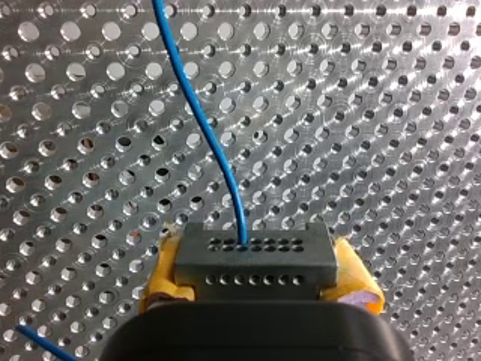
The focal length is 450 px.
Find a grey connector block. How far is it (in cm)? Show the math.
Position in the image: (283, 266)
Edge pixels: (175, 261), (335, 261)
Apparent span = 335 - 175 = 160 px
True span ≈ 4.1 cm
Distance from the camera = focal length × true span / apparent span = 450 × 4.1 / 160 = 11.5 cm
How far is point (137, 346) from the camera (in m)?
0.077
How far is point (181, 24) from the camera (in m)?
0.241
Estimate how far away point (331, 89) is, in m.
0.273
